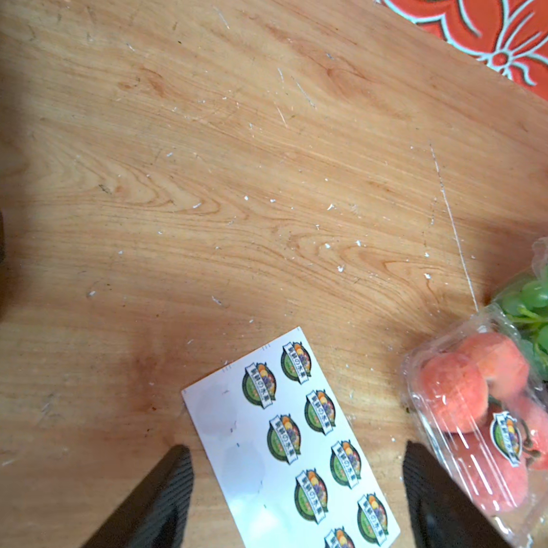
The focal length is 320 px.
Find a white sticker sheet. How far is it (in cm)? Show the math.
Pixel: (251, 479)
Opposite edges: (227, 503), (356, 439)
Apparent size = sqrt((356 - 227)^2 + (503 - 439)^2) = 144 px
Actual size ≈ 7.6 cm
Distance from the camera = focal length * actual size / apparent size = 320 * 7.6 / 144 = 16.9 cm
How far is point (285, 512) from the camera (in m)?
0.158
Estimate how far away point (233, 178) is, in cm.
21.7
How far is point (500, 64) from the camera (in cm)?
47.0
